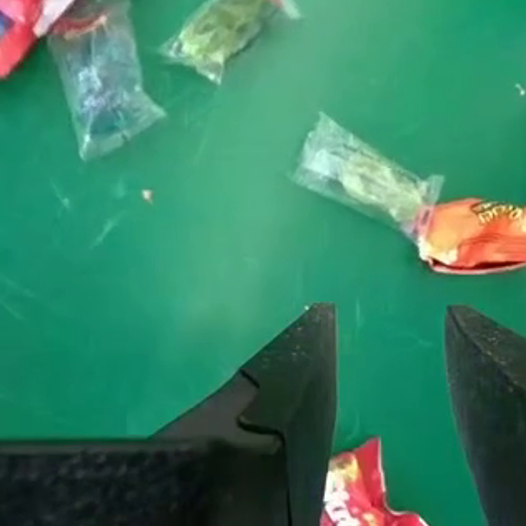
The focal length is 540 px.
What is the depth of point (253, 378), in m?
0.07
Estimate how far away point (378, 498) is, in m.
0.24
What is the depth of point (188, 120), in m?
0.25
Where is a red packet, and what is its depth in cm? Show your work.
Location: (485, 237)
Edges: (491, 202), (491, 272)
Size in pixels = 272 - 202 = 70 px
Real size ≈ 3.7 cm
Distance from the camera = focal length · real size / size in pixels = 540 · 3.7 / 70 = 28.5 cm
